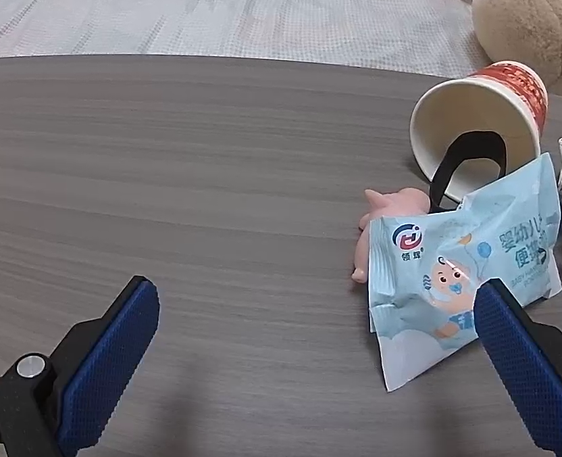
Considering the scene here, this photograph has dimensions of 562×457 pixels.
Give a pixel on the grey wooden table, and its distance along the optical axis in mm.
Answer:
(115,188), 221 mm

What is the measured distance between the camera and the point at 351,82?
274mm

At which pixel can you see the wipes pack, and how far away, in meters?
[459, 263], 0.150 meters

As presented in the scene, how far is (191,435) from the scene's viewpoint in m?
0.153

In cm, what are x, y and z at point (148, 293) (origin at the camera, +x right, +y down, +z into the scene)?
(-3.7, 1.9, 11.2)

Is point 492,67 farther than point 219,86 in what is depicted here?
No

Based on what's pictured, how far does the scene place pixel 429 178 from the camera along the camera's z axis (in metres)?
0.224

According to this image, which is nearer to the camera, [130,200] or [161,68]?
[130,200]

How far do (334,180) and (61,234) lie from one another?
6.06 inches

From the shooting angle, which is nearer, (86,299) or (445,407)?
(445,407)

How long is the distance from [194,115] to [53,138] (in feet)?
0.327

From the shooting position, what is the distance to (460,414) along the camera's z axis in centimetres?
15.4

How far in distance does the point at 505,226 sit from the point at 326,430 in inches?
4.32

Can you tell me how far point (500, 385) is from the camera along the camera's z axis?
0.159 m

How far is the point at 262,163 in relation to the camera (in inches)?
9.16

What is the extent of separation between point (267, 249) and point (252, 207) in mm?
27

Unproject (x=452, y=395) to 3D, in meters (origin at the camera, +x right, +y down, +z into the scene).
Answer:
(0.072, 0.075, 0.160)

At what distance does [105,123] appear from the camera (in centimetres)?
25.1

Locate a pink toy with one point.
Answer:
[395, 205]

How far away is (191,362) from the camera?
0.171 meters
